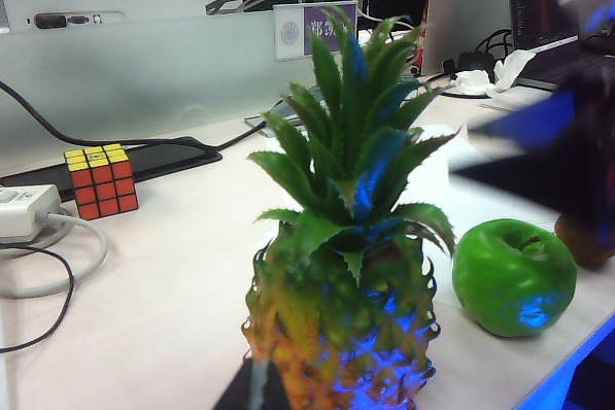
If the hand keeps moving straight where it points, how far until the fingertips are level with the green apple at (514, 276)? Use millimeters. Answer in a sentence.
The along-axis distance from the fingertips to the green apple at (514, 276) works out to 170 millimeters.

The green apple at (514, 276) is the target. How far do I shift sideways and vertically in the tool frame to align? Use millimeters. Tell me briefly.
Shift 142 millimeters right and 120 millimeters down.

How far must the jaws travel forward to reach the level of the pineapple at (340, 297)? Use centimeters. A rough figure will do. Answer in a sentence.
In the pointing direction, the distance still to close between the jaws and the pineapple at (340, 297) is 9 centimeters.

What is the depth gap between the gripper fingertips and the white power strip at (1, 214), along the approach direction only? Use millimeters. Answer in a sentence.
The fingertips would come level with the white power strip at (1, 214) after a forward move of 278 millimeters.

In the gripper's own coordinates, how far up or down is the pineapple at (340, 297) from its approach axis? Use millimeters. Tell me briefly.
Move 64 millimeters down.

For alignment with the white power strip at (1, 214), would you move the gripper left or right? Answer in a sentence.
To reach the white power strip at (1, 214), the hand has to go left.

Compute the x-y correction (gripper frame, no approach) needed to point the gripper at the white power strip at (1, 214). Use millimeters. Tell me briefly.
Go 258 millimeters left and 146 millimeters down.

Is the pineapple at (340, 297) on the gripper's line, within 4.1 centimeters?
No.

